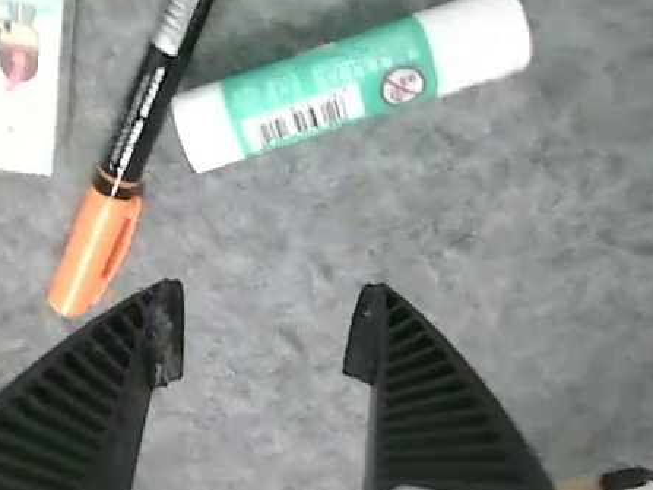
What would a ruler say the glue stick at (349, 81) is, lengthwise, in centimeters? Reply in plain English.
I'd put the glue stick at (349, 81) at 8.1 cm.
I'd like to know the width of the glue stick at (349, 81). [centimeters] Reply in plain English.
Looks like 1.8 cm.
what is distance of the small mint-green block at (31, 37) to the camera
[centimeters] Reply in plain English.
Maybe 14.7 cm.
